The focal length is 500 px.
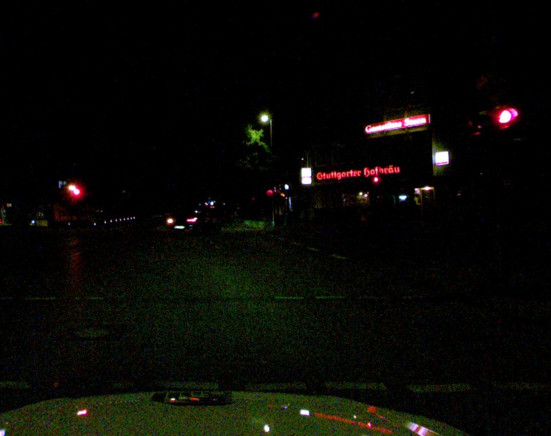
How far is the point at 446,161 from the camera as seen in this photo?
34.7m

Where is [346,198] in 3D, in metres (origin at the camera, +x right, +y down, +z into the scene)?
(5.67, -1.61, 42.50)

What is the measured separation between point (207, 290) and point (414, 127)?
3007 centimetres

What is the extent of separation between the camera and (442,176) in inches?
1450

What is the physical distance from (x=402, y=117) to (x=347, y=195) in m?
10.0

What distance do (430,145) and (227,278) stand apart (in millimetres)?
27952

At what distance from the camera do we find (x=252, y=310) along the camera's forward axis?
24.0ft

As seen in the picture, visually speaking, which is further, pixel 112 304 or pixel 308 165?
pixel 308 165

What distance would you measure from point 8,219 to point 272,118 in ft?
101

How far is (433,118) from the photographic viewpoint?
35108 mm

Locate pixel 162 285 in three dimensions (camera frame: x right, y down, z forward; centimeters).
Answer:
(-219, 130, 948)

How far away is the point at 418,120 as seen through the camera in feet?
117

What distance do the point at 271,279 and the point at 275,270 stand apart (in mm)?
1420

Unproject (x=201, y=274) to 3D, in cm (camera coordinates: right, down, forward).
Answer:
(-170, 126, 1125)

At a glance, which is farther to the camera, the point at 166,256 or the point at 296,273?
the point at 166,256

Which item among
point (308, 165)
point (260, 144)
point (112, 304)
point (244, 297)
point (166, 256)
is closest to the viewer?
point (112, 304)

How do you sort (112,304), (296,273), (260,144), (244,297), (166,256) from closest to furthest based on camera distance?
(112,304) < (244,297) < (296,273) < (166,256) < (260,144)

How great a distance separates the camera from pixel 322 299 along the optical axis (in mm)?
8493

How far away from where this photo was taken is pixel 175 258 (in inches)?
577

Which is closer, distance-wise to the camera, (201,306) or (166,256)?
(201,306)

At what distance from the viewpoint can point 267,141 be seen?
40.9m

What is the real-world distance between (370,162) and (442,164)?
4.87 metres

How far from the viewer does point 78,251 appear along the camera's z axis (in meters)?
17.5
